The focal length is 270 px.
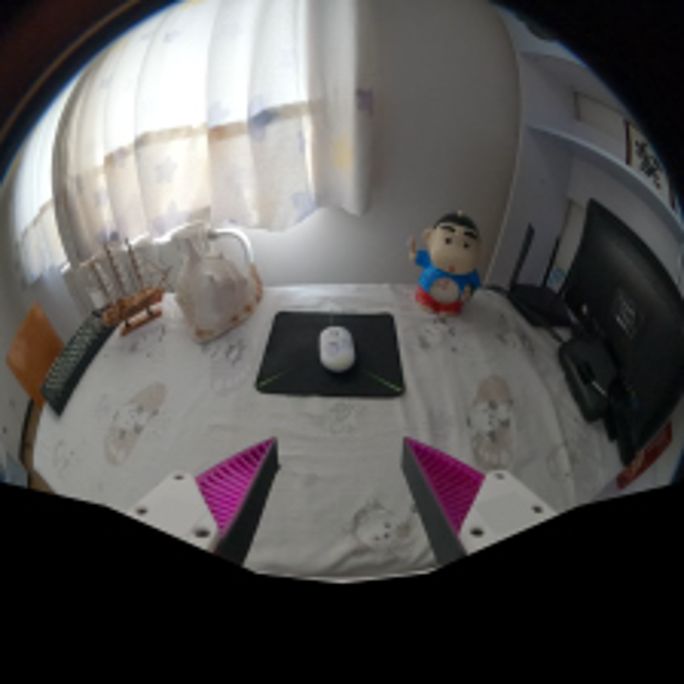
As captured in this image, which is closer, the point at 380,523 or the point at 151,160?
the point at 380,523

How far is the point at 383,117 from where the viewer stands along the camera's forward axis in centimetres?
49.8

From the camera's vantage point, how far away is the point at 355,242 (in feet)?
2.579

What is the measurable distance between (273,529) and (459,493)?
296 millimetres

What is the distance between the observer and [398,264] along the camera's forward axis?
83.9cm

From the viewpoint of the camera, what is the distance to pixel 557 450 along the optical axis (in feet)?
1.105

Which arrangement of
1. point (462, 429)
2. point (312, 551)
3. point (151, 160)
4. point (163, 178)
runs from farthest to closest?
point (163, 178), point (151, 160), point (462, 429), point (312, 551)

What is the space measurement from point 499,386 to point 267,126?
28.84 inches

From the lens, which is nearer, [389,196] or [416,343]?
[416,343]

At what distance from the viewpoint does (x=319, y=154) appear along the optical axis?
1.915ft

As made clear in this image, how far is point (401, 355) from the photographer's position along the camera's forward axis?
1.608 feet

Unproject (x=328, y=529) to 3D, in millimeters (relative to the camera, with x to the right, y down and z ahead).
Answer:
(-18, 244, 281)

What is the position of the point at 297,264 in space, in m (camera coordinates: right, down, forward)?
(-0.145, -0.249, 0.835)

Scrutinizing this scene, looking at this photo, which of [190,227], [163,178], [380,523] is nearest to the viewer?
[380,523]

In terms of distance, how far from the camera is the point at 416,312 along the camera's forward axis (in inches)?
22.79

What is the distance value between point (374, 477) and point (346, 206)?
25.54 inches

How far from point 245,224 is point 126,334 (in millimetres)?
434

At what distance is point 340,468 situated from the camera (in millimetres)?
344

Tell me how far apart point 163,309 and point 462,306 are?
2.399 ft

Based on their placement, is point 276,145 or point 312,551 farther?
point 276,145

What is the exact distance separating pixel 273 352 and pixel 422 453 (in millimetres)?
396

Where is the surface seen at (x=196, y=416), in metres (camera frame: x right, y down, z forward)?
(-0.239, 0.125, 0.381)

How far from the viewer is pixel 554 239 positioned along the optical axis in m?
0.707
